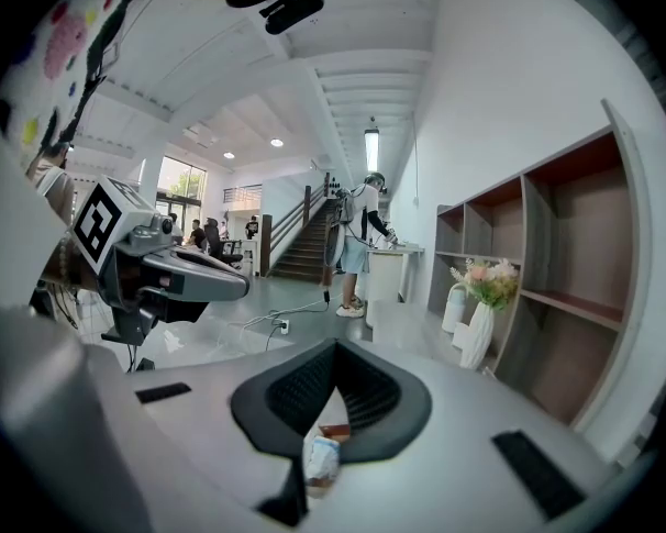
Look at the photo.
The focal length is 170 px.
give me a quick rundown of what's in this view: A fisheye view of a bright white indoor space with a gripper in the foreground and another device carrying a black-and-white marker cube on the left. On the right there's an open shelf unit with a vase of flowers by it, and a person in light blue shorts stands at a white counter further back. A staircase and a few more people are visible in the background.
Can you tell if the point at (447,213) is more than 4 ft away from the camera? nope
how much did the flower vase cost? Can't tell from a photo.
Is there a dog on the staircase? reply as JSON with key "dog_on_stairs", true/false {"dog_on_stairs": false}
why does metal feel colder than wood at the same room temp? Metal conducts heat away from your skin faster than wood does.
